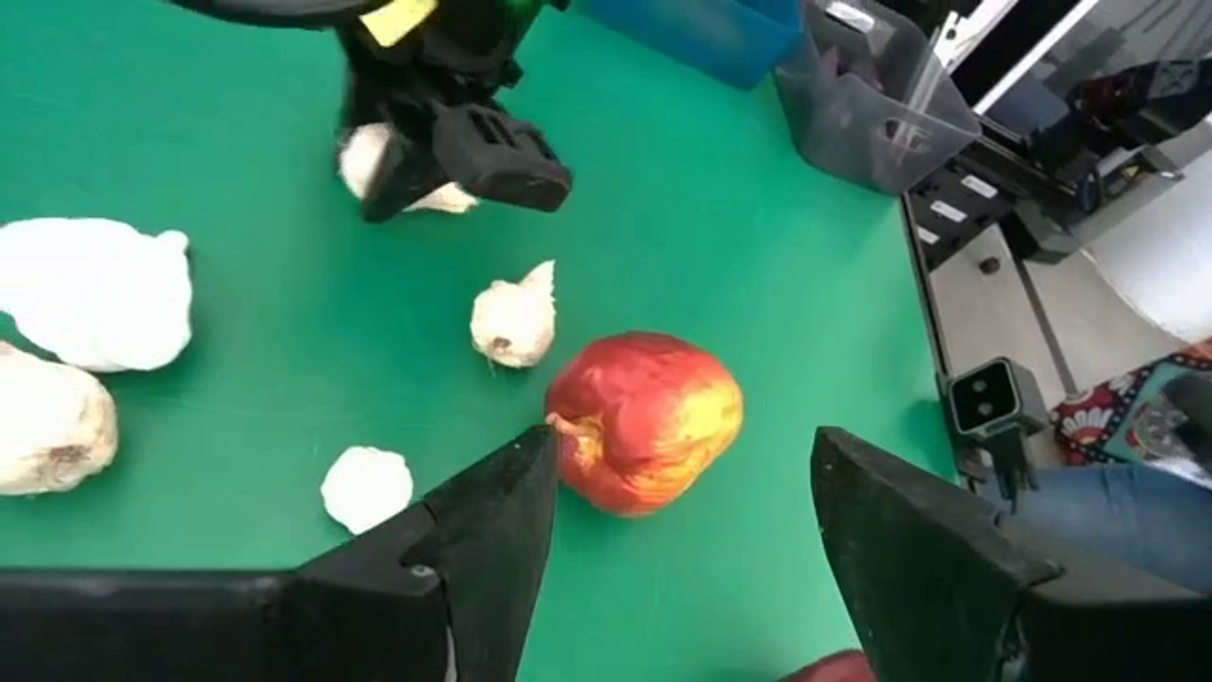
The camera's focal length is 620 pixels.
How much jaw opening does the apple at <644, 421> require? Roughly 0.079 meters.
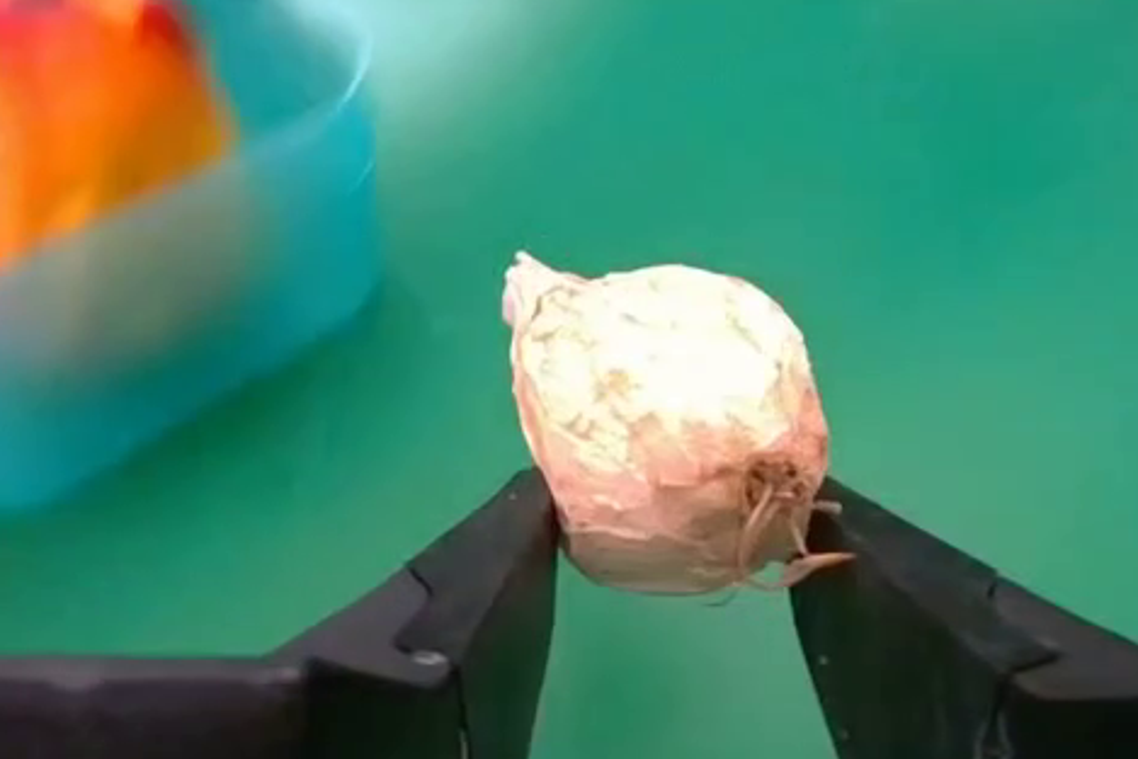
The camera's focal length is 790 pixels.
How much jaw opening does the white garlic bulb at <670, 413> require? Roughly 0.034 meters.
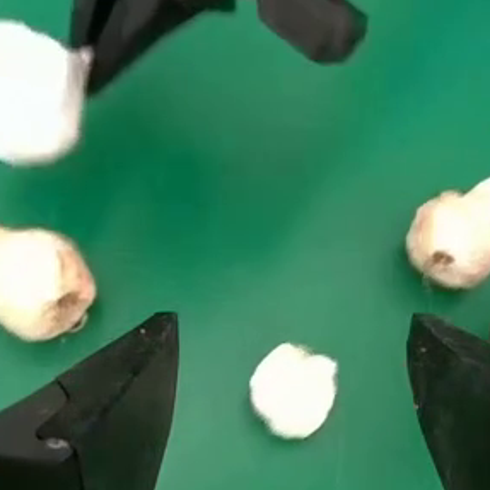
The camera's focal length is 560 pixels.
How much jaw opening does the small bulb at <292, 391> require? Roughly 0.031 meters.
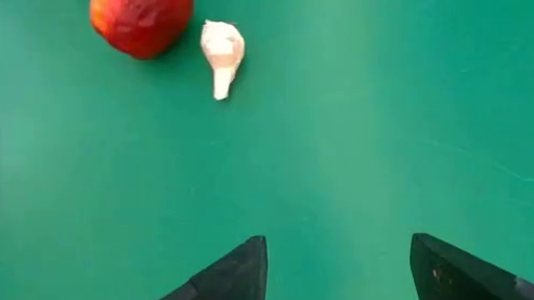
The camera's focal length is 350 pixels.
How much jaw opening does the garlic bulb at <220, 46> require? Roughly 0.032 meters.
